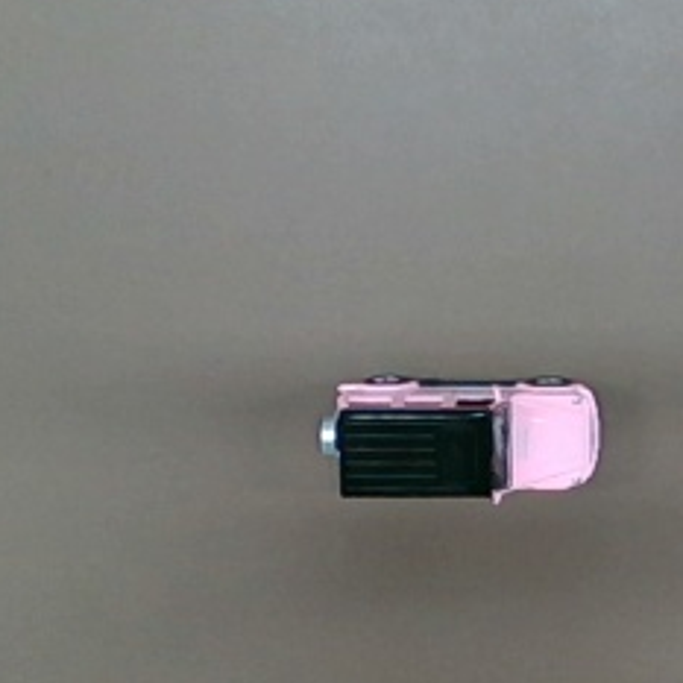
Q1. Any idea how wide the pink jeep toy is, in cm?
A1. Approx. 5.3 centimetres

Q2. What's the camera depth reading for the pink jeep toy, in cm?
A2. Approx. 51.6 centimetres

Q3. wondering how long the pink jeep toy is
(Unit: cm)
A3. Approx. 13.1 centimetres

